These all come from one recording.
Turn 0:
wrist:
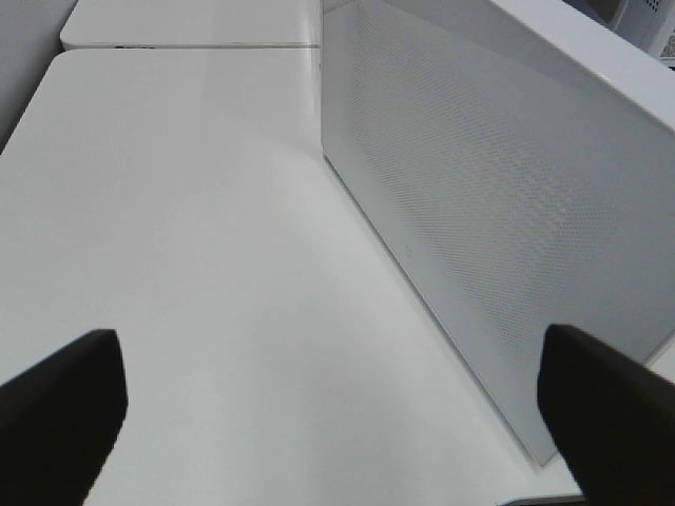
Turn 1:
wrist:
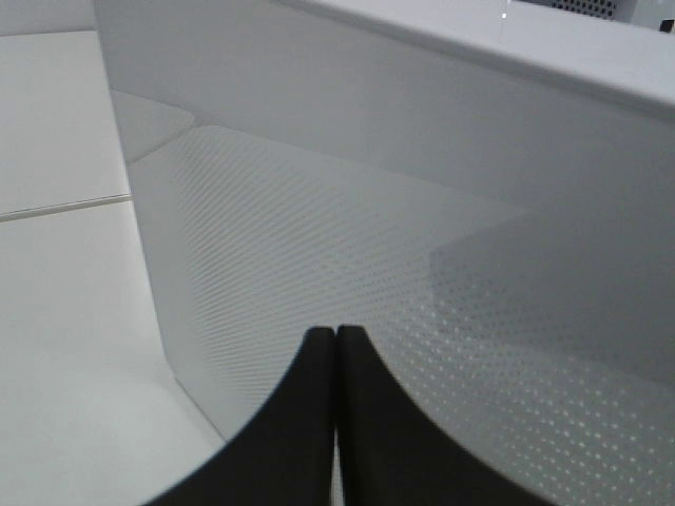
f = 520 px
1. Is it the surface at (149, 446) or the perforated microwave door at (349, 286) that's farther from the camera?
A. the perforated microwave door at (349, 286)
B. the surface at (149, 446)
B
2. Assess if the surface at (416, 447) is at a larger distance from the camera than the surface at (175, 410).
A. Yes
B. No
B
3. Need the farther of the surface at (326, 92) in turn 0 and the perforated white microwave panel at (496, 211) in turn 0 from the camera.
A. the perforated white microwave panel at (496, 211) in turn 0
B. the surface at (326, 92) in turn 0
B
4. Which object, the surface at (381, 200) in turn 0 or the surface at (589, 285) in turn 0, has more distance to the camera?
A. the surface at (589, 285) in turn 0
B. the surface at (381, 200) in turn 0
B
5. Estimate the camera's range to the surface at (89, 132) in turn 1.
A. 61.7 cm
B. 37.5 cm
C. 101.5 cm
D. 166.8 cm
A
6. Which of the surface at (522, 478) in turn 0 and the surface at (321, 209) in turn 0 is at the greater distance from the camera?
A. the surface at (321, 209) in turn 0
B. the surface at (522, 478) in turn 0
A
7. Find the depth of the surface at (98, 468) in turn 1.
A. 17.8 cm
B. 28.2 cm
B
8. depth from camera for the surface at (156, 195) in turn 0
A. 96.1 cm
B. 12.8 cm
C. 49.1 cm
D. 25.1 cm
C
